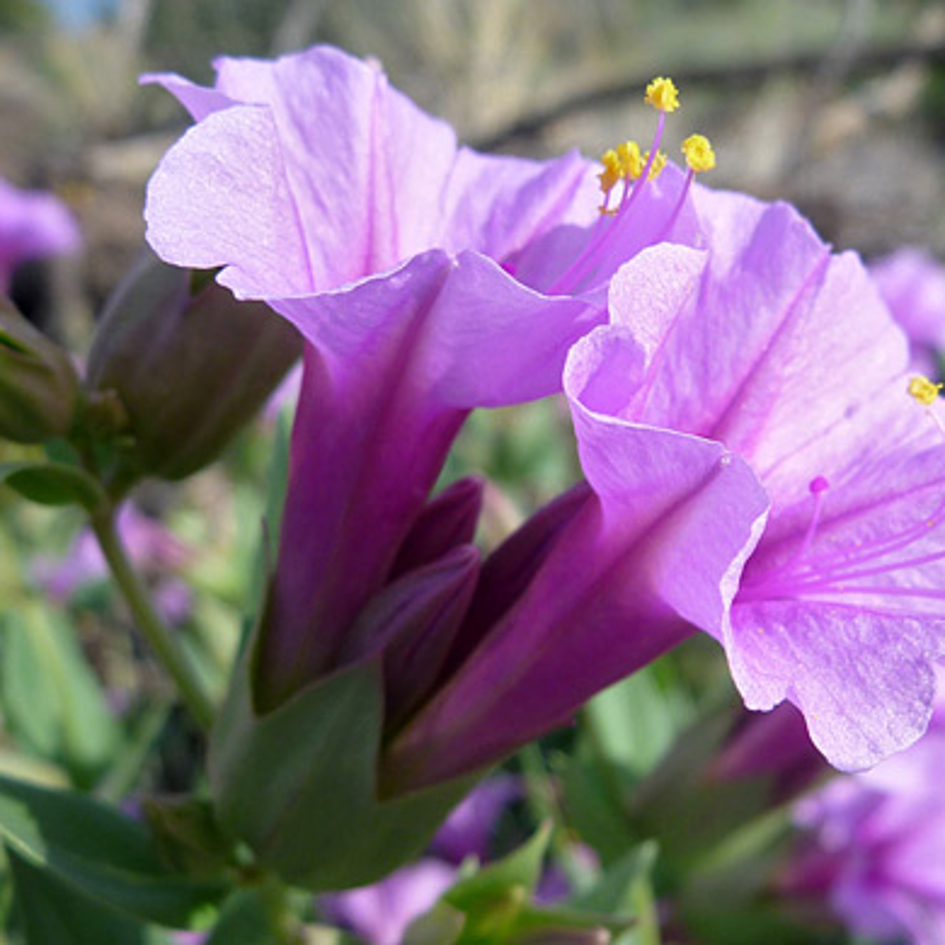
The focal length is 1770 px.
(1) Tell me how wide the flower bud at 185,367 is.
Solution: 1.3 cm
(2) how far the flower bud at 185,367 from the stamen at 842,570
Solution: 4.4 cm
